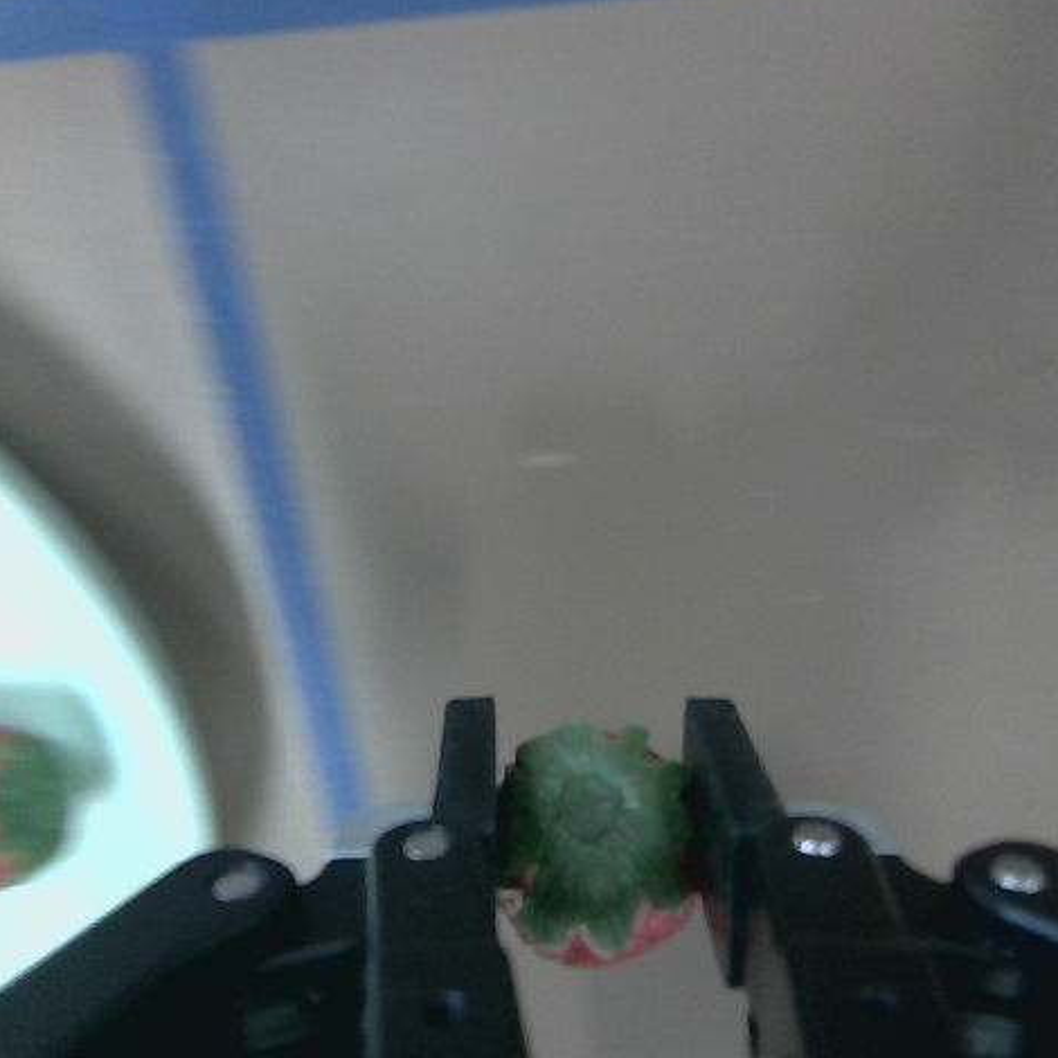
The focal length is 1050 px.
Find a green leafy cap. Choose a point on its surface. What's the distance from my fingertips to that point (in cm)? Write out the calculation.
Where the fingertips would meet: pixel (593, 769), depth ≈ 15.9 cm
Green leafy cap: pixel (595, 845), depth ≈ 13.0 cm
Ahead = object depth − fingertip depth = 13.0 − 15.9 = -2.9 cm
Right of the fingertips ≈ -0.2 cm
Down from the fingertips ≈ 0.2 cm
Total distance = √(ahead² + right² + down²) = √((-2.9)² + (-0.2)² + 0.2²) = 2.9 cm
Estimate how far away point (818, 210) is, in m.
0.157
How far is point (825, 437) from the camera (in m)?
0.171
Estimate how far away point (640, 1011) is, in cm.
22.6
